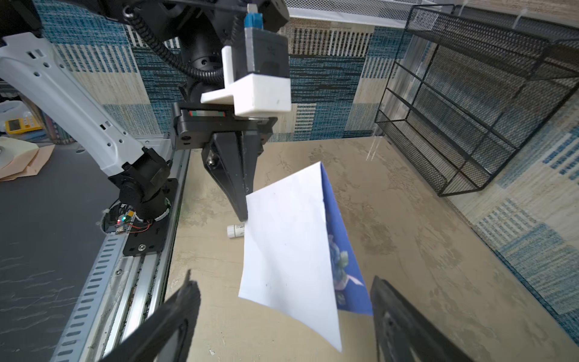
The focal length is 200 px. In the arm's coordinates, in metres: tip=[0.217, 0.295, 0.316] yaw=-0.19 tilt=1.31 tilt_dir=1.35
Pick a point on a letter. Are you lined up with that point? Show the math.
Letter: pixel (285, 244)
Spot straight below the gripper: below the image
Gap right in the image: about 0.004 m
Gap up in the image: about 0.042 m
Image right, in the arm's axes = (cos(yaw), sin(yaw)) = (cos(-0.19), sin(-0.19)) = (0.982, -0.189)
Image up, in the arm's axes = (-sin(yaw), cos(yaw)) = (0.189, 0.982)
Move = gap right * image right + gap up * image up = 0.004 * (0.982, -0.189) + 0.042 * (0.189, 0.982) = (0.012, 0.040) m
New position = tip + move = (0.217, 0.295) + (0.012, 0.040) = (0.229, 0.335) m
Distance to move = sqrt(0.012^2 + 0.040^2) = 0.042 m
Lined up (within 0.02 m)? 0.042 >= 0.02, so no
